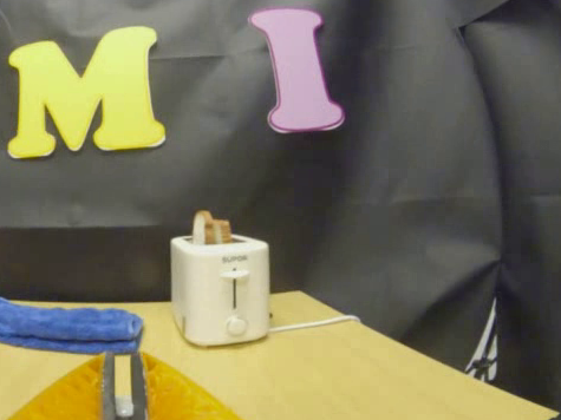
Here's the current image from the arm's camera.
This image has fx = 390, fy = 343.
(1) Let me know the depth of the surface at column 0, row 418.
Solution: approximately 0.242 m
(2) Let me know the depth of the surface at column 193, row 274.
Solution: approximately 0.502 m
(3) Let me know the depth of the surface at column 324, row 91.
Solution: approximately 0.726 m
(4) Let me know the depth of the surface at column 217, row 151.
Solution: approximately 0.713 m
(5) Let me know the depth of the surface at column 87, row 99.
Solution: approximately 0.677 m
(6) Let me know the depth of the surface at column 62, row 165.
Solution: approximately 0.659 m
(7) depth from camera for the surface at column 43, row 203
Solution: approximately 0.645 m
